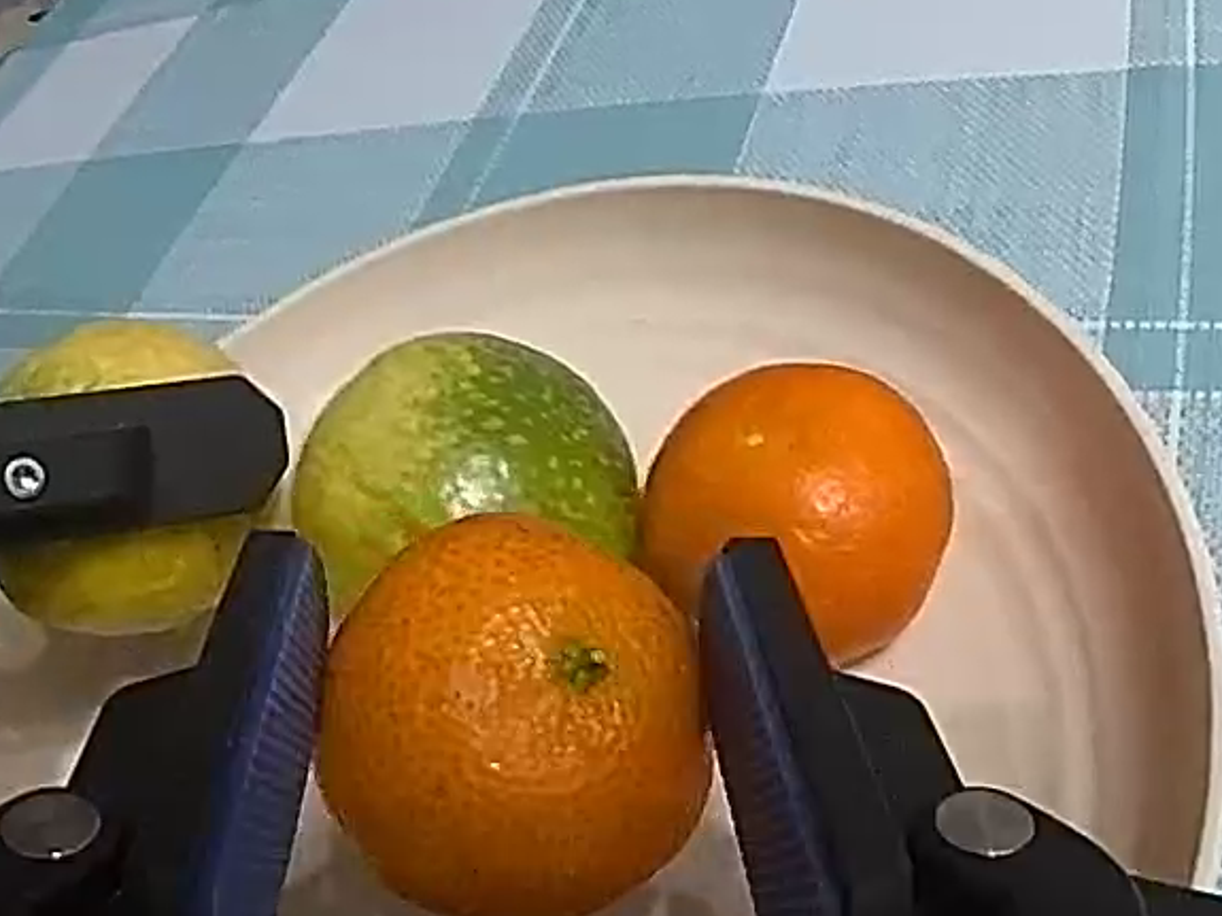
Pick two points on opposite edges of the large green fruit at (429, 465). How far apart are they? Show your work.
True size ≈ 4.4 cm
Edge pixels: (293, 490), (621, 431)
Apparent size = √((621 − 293)² + (490 − 431)²) = 333 px
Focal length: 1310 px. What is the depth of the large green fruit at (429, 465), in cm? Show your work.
Depth = focal length × true size / apparent size = 1310 × 4.4 / 333 = 17.3 cm
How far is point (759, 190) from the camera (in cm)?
20.2
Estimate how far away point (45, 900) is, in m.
0.066
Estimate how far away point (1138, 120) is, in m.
0.213
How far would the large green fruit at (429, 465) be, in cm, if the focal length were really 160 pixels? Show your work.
Depth = focal length × true size / apparent size = 160 × 4.4 / 333 = 2.1 cm
